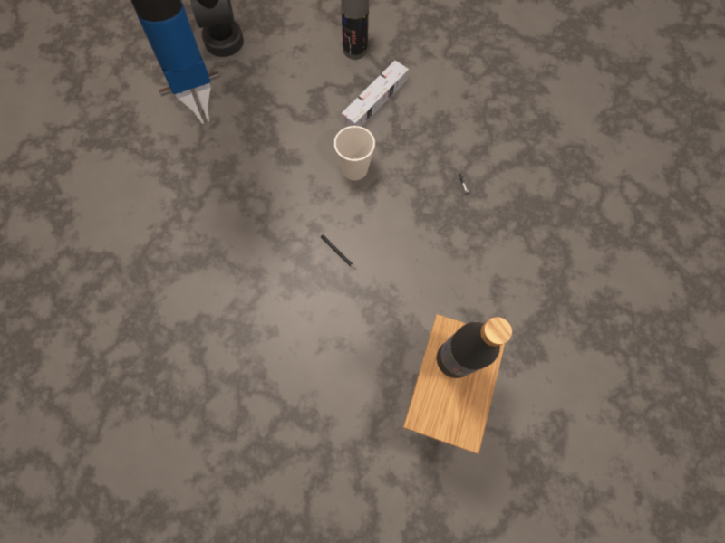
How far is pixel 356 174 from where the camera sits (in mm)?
993

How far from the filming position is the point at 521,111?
3.583ft

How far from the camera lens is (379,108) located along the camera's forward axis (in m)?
1.088

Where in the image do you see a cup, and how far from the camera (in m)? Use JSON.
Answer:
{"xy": [354, 148], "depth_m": 1.013}

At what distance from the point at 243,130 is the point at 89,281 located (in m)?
0.474

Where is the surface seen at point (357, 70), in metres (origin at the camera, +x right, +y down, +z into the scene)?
(-0.012, -0.504, 1.127)

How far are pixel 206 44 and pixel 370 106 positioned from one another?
44.5cm

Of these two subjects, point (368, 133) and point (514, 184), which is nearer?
point (368, 133)

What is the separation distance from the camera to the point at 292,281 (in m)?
0.947

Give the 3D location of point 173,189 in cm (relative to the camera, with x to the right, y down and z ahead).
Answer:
(-42.5, -18.4, 101.3)

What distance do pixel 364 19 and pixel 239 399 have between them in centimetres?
87.7

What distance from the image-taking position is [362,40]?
1086 mm

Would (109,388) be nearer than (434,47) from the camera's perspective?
Yes

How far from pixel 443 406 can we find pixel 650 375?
488 millimetres

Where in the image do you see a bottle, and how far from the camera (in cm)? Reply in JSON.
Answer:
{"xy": [473, 347], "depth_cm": 55.0}

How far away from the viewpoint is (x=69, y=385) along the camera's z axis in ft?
2.866

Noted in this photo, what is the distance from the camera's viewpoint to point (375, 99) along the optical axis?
105.3 cm

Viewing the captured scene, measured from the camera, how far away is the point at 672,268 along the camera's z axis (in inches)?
38.05

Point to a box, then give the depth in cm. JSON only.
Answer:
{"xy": [375, 95], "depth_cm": 105.6}

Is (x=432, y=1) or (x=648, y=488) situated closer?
(x=648, y=488)
